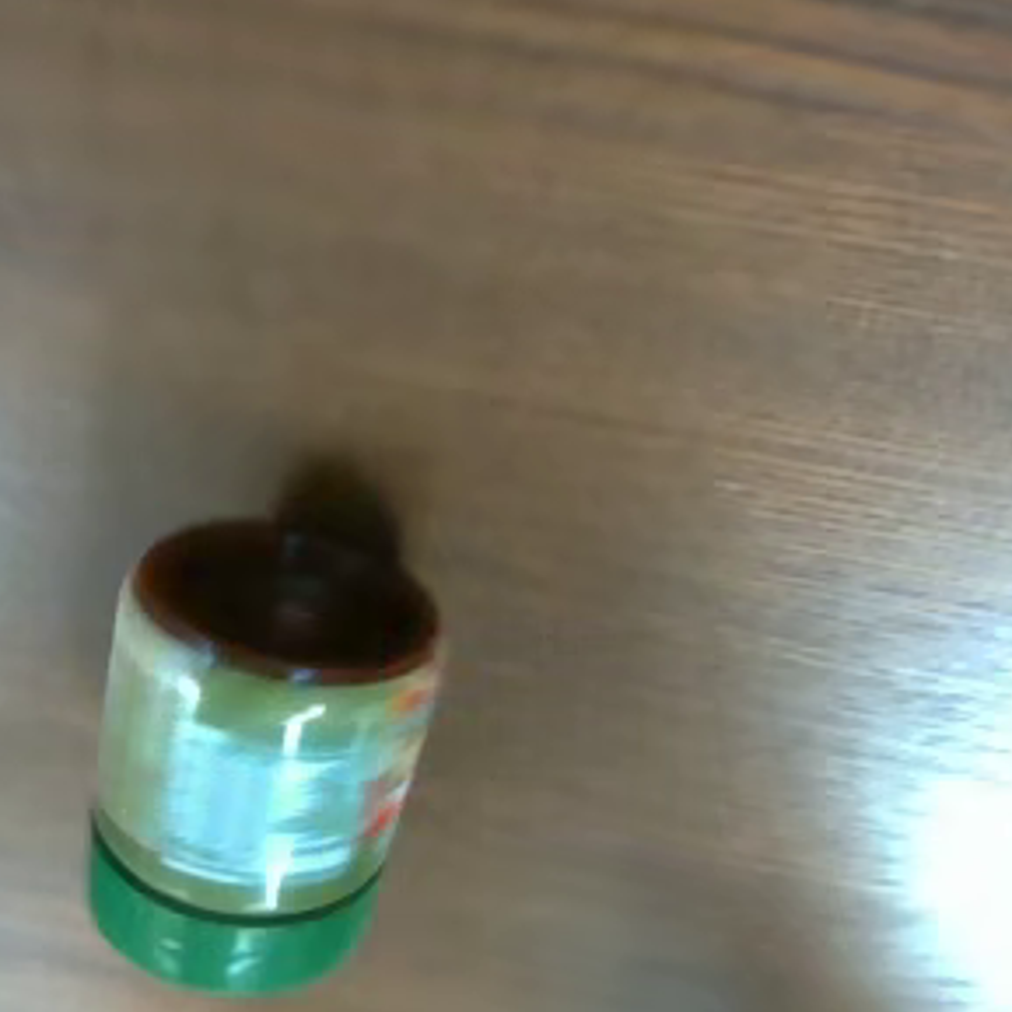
If we moved the green lid instead of the camera, which way sideways would it need to go to be horizontally centred in the photo?
(A) left
(B) right
-> B
The green-lidded jar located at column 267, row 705 wider than 80 millimeters?
(A) Yes
(B) No
-> B
What camera-frame translation would place the green-lidded jar located at column 267, row 705 exactly where the green lid located at column 215, row 954 is (left/right, up/down, forward/back)?
(A) 15 millimeters to the left, 52 millimeters down, 21 millimeters forward
(B) 15 millimeters to the left, 52 millimeters up, 21 millimeters forward
-> A
